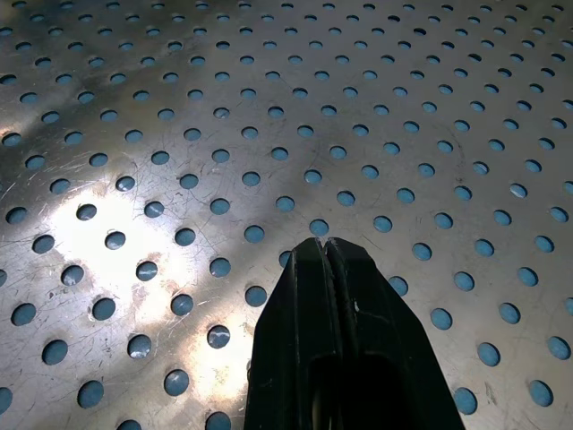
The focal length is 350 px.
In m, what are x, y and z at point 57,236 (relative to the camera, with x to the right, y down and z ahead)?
(-0.092, 0.008, 0.143)

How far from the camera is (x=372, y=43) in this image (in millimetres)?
213

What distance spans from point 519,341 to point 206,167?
0.149 m

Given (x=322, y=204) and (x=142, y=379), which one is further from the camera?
(x=322, y=204)

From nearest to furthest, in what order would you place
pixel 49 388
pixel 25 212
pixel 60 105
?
pixel 49 388, pixel 25 212, pixel 60 105

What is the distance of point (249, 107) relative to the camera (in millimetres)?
183

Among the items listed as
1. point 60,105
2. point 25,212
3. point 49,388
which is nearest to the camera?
point 49,388

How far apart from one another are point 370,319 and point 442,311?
9.0cm

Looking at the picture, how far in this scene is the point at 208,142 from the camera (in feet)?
0.559

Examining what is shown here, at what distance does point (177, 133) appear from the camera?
0.564ft

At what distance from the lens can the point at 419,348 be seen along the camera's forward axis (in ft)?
0.203

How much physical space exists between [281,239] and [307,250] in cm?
6.5

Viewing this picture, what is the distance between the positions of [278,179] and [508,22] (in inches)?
8.04

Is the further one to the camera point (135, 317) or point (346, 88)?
point (346, 88)

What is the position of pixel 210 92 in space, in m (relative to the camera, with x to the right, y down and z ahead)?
(-0.038, -0.066, 0.186)

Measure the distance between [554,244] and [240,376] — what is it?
0.486 ft

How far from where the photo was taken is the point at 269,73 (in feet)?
0.645

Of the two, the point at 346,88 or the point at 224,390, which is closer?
the point at 224,390

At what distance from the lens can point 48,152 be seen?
16.2cm

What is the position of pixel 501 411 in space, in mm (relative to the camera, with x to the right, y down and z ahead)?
(78, 69, 123)

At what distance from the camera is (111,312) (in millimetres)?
130

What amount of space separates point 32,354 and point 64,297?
21mm

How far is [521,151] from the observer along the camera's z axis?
181 millimetres
